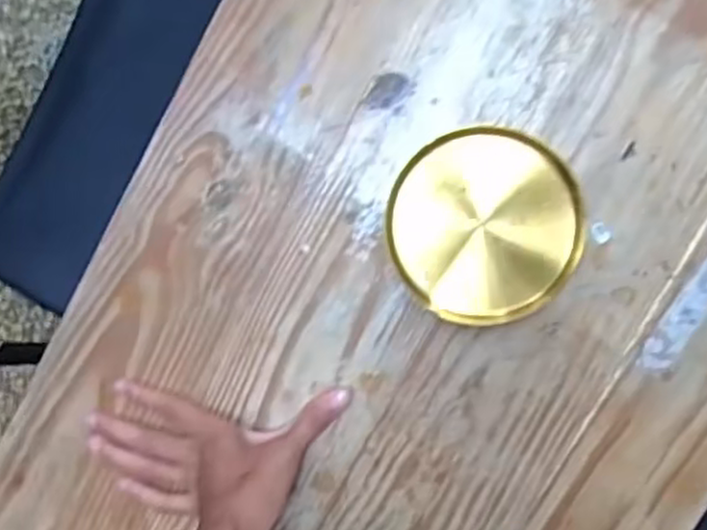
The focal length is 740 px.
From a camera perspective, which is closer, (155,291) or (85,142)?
(155,291)

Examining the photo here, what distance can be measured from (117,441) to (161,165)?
0.720ft

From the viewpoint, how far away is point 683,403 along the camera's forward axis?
54.3 centimetres

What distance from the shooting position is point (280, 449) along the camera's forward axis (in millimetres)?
548

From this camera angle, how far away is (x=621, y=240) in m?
0.537

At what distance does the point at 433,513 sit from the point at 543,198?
254 mm

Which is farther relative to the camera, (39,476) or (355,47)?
(39,476)

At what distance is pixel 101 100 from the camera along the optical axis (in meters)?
0.799

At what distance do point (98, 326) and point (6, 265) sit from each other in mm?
248

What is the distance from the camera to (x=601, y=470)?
553 mm

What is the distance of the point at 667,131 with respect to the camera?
1.732 ft

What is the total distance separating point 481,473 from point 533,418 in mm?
58

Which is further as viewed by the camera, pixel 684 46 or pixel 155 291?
pixel 155 291

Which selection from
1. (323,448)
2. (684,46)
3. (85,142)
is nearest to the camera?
(684,46)

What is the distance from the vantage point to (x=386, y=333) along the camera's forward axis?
0.567 meters

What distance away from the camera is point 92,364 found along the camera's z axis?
59.9 centimetres

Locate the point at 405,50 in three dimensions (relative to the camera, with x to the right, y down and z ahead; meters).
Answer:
(0.038, -0.158, 0.547)

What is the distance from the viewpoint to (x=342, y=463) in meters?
0.580

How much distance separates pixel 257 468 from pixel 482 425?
17.1 centimetres

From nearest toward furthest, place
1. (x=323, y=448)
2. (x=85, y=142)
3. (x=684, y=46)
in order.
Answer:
(x=684, y=46), (x=323, y=448), (x=85, y=142)

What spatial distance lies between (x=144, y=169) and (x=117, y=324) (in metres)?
0.126

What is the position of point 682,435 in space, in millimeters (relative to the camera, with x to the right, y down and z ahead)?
(241, 125, 544)

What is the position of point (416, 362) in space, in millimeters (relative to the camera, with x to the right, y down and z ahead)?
(48, 74, 565)
